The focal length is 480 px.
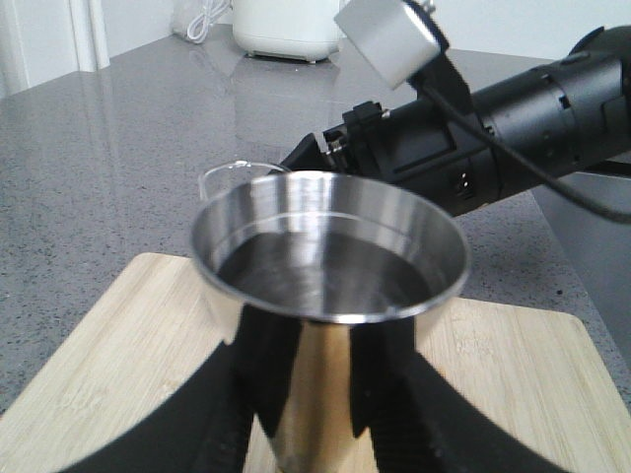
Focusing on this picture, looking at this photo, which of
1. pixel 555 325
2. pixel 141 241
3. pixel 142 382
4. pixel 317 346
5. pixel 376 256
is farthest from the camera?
pixel 141 241

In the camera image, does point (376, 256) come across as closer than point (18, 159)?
Yes

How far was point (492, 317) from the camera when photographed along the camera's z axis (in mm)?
290

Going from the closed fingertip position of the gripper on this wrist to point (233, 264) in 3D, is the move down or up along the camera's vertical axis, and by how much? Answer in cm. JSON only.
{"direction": "up", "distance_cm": 2.4}

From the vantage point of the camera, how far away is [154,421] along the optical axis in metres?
0.072

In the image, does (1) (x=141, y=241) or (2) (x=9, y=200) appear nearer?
(1) (x=141, y=241)

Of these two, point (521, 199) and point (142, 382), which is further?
point (521, 199)

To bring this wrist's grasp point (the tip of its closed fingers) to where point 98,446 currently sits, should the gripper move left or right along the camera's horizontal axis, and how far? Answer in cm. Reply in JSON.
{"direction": "left", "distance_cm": 8.8}

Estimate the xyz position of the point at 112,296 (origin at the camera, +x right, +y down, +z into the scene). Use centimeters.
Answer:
(-11.6, 4.5, 27.9)

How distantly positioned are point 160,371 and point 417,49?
0.187 meters

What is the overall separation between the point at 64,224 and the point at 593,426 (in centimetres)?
36.5

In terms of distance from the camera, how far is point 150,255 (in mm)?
317

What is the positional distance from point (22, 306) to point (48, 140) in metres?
0.279

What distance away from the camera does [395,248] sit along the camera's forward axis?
0.100 m

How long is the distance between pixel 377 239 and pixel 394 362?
0.102 feet

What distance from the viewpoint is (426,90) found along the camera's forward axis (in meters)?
0.212

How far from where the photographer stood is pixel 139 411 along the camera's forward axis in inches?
8.49

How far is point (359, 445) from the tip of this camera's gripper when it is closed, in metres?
0.119

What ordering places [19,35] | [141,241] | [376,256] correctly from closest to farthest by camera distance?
1. [376,256]
2. [141,241]
3. [19,35]

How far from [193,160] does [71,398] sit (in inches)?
12.44

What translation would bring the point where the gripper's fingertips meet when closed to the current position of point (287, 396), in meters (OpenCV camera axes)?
(-0.004, -0.004, -0.037)

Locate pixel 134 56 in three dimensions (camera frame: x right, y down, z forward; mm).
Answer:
(-323, -286, 873)

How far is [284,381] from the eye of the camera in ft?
0.252

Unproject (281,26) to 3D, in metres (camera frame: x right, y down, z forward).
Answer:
(-0.062, -0.345, 0.882)

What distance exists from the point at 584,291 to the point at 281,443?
0.325m

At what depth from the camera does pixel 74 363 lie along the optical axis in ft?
0.771

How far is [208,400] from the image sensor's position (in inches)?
3.08
